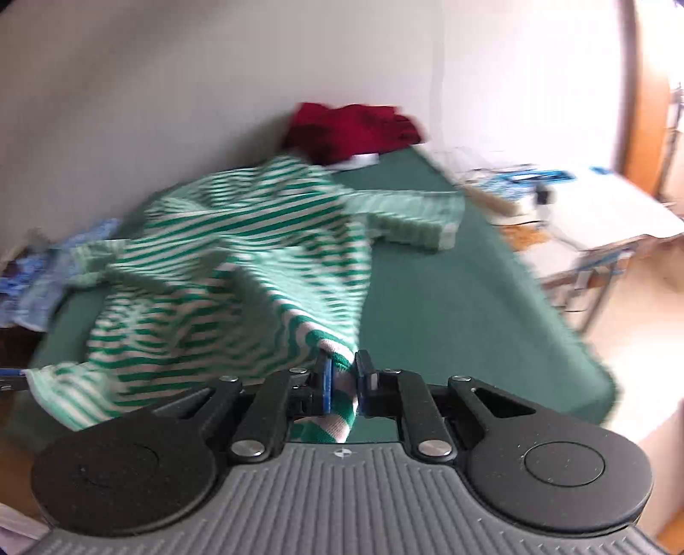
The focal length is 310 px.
Prompt: Estimate how far from the lens the surface at 322,410 is. Roughly is fine.
Response: About 96 millimeters

Prompt: Is it the case that the surface at 415,398 lies farther from the camera than the surface at 440,21? Write 1 for yes and 0 for no.
Response: 0

Prompt: Check the photo: how much farther is the surface at 421,202 than the surface at 381,268? Roughly is fine.
Response: About 74 millimeters

Prompt: What's the 3D distance the surface at 415,398 to the surface at 316,508? Roughly is fine.
Response: About 44 millimeters

